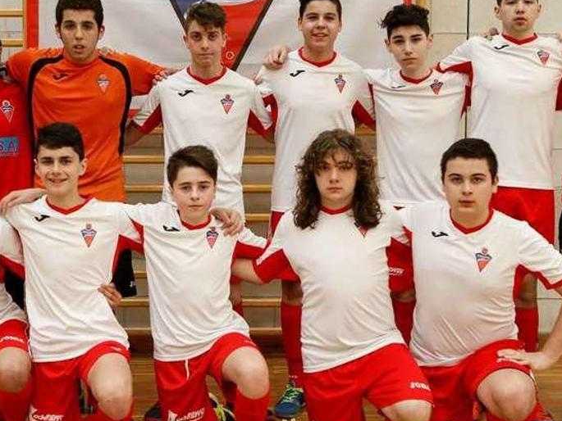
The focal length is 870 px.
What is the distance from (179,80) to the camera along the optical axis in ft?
11.8

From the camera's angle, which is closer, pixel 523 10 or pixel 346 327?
pixel 346 327

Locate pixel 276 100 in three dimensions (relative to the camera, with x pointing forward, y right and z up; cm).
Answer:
(365, -2, 46)

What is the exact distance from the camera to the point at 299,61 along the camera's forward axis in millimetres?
3663

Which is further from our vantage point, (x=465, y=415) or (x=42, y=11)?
(x=42, y=11)

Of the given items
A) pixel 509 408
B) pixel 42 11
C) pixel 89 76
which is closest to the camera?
pixel 509 408

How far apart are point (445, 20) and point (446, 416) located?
8.02ft

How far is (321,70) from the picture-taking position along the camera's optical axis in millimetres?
3628

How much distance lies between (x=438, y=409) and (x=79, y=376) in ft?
4.01

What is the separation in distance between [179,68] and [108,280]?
52.8 inches

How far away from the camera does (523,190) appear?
355cm

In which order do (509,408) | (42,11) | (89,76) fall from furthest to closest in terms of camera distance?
1. (42,11)
2. (89,76)
3. (509,408)

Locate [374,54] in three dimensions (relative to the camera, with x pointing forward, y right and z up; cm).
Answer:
(444, 47, 79)

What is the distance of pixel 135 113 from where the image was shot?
381 cm

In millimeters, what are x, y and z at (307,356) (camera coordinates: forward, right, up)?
(2997, 89, -500)

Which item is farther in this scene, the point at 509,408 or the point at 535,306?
the point at 535,306

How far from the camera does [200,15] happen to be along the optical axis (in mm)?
3442

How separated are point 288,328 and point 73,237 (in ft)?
3.37

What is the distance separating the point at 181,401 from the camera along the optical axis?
298 centimetres

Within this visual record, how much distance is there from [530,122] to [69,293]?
1.93m

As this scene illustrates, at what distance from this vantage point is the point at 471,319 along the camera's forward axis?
2982 millimetres

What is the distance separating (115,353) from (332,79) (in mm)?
1465

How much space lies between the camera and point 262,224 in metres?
4.78
